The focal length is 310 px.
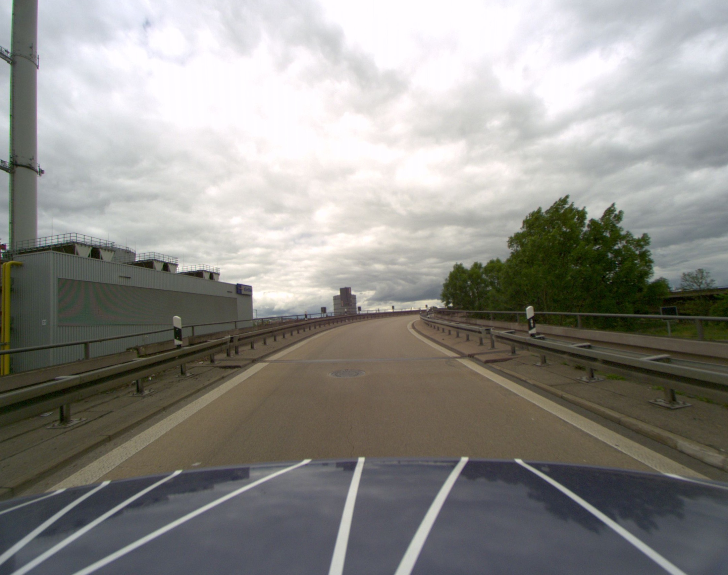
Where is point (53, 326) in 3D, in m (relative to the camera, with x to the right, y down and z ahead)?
(-31.27, 4.05, 30.47)

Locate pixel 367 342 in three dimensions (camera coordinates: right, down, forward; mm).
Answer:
(174, 2563, 13983)

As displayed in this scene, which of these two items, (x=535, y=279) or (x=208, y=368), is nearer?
(x=208, y=368)

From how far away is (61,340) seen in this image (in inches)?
1220

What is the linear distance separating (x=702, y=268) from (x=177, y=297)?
303 ft

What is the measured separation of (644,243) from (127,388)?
15911mm

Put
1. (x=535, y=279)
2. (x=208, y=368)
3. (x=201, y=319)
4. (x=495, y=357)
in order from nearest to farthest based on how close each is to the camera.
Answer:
1. (x=208, y=368)
2. (x=495, y=357)
3. (x=535, y=279)
4. (x=201, y=319)

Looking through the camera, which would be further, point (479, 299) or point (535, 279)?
point (479, 299)

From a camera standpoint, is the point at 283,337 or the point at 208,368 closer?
the point at 208,368

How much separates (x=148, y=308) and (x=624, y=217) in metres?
49.2

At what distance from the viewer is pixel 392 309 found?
46.7m

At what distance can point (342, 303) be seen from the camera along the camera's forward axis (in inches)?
1259

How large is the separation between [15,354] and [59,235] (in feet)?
44.3

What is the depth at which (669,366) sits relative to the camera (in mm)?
4799

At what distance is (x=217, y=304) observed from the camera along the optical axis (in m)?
54.6

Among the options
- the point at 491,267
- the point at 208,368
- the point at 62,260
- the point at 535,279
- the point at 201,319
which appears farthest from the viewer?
the point at 201,319

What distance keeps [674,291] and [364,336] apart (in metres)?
81.1

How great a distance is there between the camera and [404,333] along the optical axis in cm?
1851

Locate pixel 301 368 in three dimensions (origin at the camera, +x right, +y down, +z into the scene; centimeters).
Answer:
(-166, 216, 794)

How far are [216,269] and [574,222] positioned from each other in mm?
57414

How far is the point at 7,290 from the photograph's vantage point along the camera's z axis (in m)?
30.7

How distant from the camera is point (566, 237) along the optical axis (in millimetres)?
12017

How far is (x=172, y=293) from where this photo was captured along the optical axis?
4536 cm
